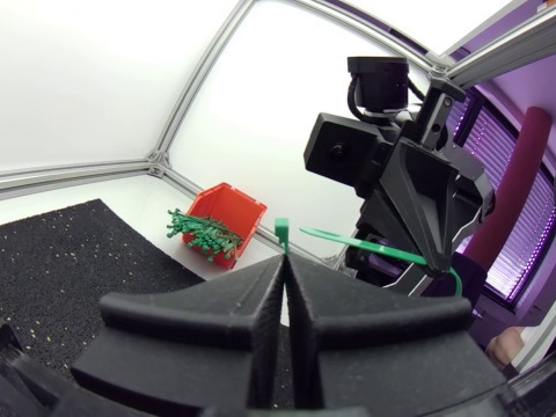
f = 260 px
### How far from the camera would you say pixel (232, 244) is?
Approx. 54.3 cm.

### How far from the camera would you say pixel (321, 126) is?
Approx. 18.0 cm.

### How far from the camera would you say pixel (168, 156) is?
Approx. 84.2 cm.

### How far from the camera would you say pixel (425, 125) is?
Approx. 15.0 cm.

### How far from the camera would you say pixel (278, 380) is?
Approx. 33.6 cm.

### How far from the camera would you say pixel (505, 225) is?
Approx. 172.2 cm.

